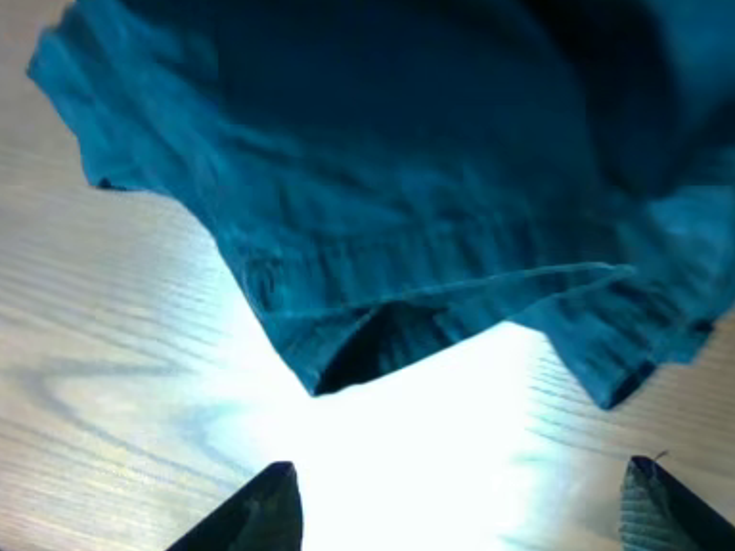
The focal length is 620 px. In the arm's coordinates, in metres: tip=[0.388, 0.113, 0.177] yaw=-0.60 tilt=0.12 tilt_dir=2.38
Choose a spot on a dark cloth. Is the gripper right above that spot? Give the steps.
Dark cloth: at (483, 132)
Spot straight below the gripper: (510, 187)
Error right in the picture ≈ -0.004 m
Error up in the picture ≈ 0.042 m
Picture right, in the arm's axes = (cos(yaw), sin(yaw)) = (cos(-0.60), sin(-0.60)) = (0.825, -0.565)
Picture up, in the arm's axes = (-sin(yaw), cos(yaw)) = (0.565, 0.825)
Move = error right * picture right + error up * picture up = -0.004 * (0.825, -0.565) + 0.042 * (0.565, 0.825) = (0.020, 0.037) m
Target = tip + move = (0.388, 0.113) + (0.020, 0.037) = (0.408, 0.150) m
Distance to move = sqrt(0.020^2 + 0.037^2) = 0.042 m
Lined up (within 0.02 m)? 0.042 >= 0.02, so no
